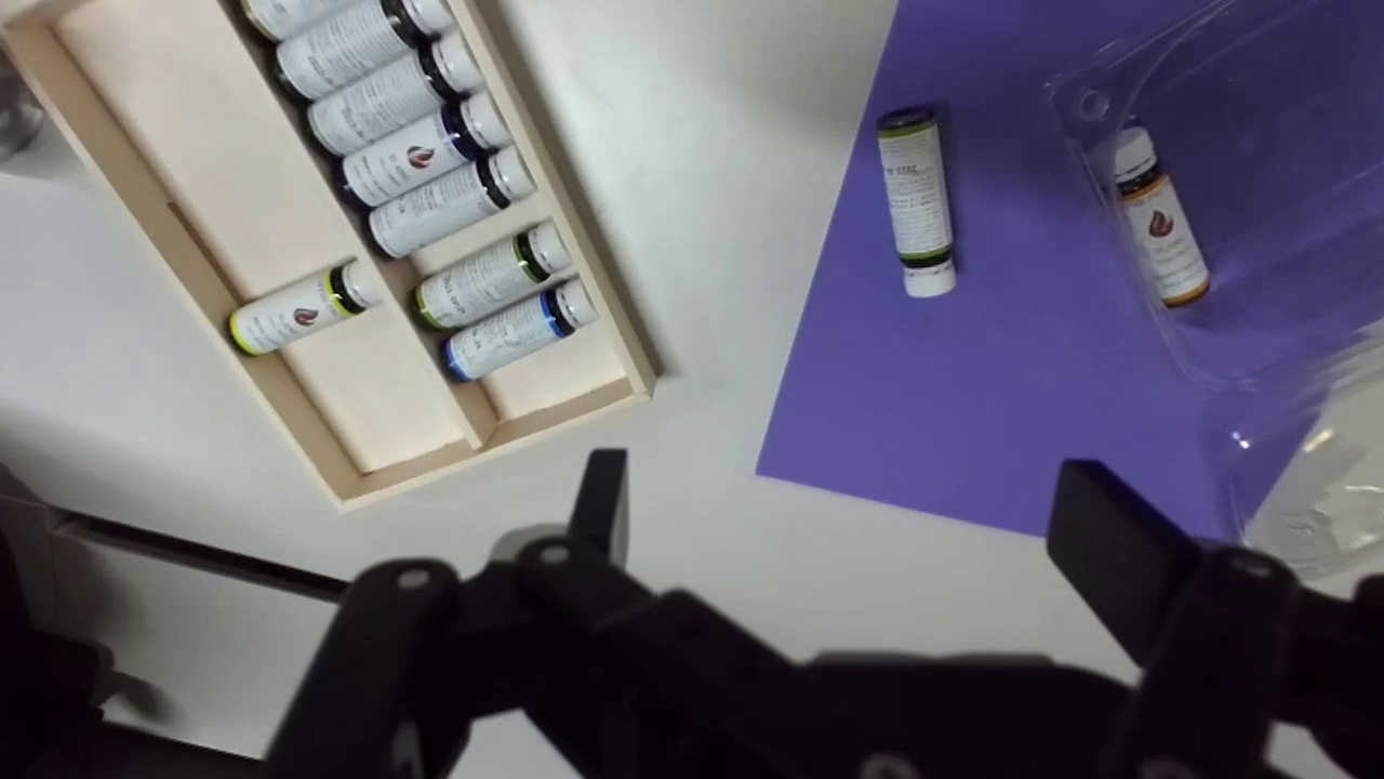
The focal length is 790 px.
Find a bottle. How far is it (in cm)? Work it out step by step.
Location: (918, 207)
Endpoints: (905, 108), (930, 298)
Size in the image = √((930 - 905)² + (298 - 108)²) = 192 px
Actual size ≈ 8.1 cm
Distance from the camera = focal length · actual size / size in the image = 790 · 8.1 / 192 = 33.3 cm
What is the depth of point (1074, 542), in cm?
15.2
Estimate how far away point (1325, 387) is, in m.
0.385
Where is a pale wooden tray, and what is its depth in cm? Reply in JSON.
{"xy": [150, 119], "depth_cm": 35.7}
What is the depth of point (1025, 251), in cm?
36.3
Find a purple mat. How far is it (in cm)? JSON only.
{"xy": [1005, 412], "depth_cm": 39.8}
